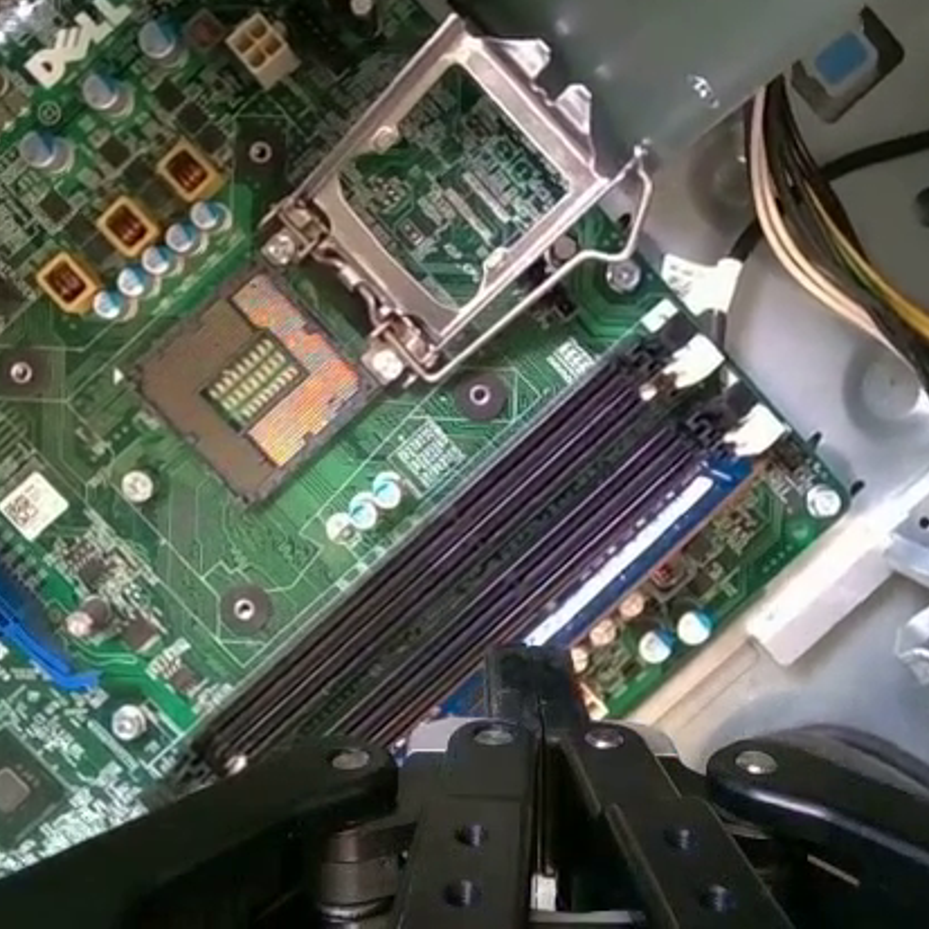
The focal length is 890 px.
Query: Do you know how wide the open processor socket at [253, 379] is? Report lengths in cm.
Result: 4.0
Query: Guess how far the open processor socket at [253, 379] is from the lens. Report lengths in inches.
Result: 8.1
